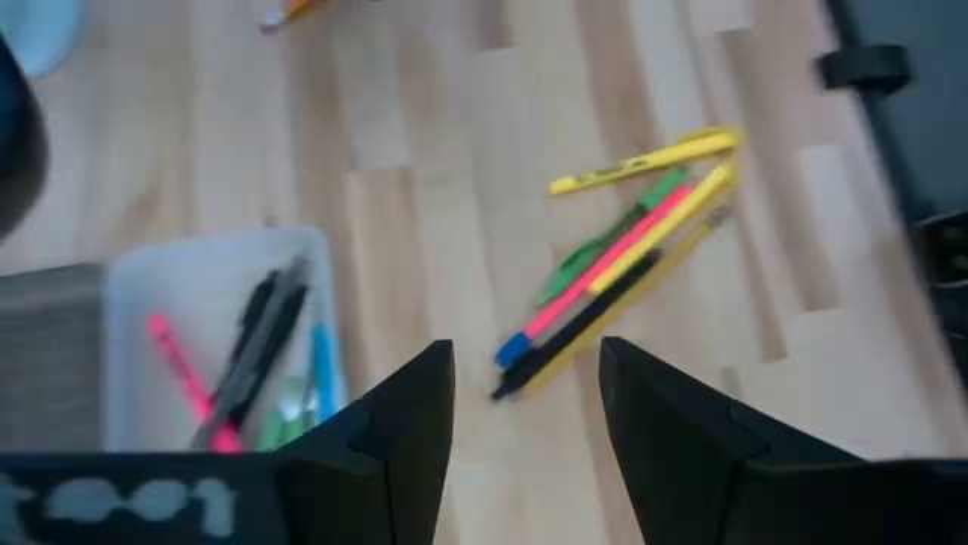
Determine the lateral and vertical displacement of the end effector required to align it with the yellow marker seen at (711, 141) in the tool frame.
A. right 5.6in / up 1.1in
B. left 5.6in / up 1.1in
C. right 5.6in / down 1.1in
D. left 5.6in / down 1.1in
A
Is the pink pen seen at (176, 356) located at the right of the gripper, in this picture?
A. Yes
B. No
B
Robot self-check: advance 20in in gripper direction; still short of the yellow highlighter seen at (698, 203)?
A. Yes
B. No
B
By how much should the gripper move forward to bring its tips level with the pink pen seen at (176, 356)?
A. 6.7in
B. 3.7in
A
How far should I advance the hand so its fingertips are level with the yellow marker seen at (711, 141)?
A. 4.6in
B. 2.2in
C. 9.7in
C
